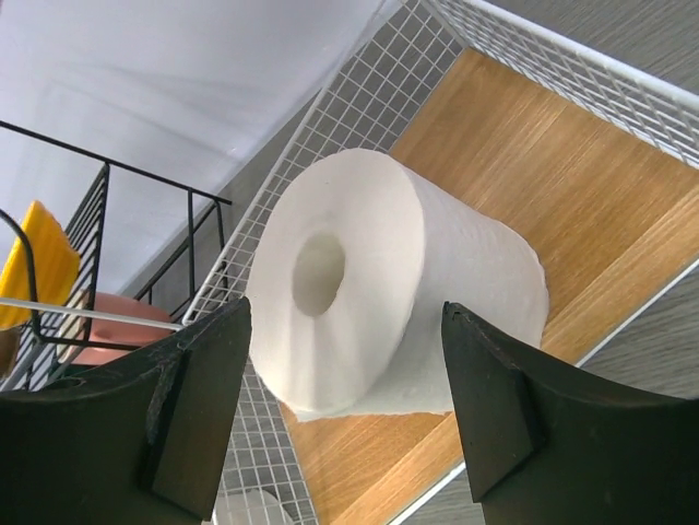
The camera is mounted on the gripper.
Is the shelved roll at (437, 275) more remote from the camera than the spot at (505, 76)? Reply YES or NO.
NO
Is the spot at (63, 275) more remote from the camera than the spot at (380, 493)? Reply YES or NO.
YES
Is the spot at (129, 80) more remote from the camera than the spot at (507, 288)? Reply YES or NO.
YES
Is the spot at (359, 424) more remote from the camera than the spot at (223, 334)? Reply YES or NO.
YES
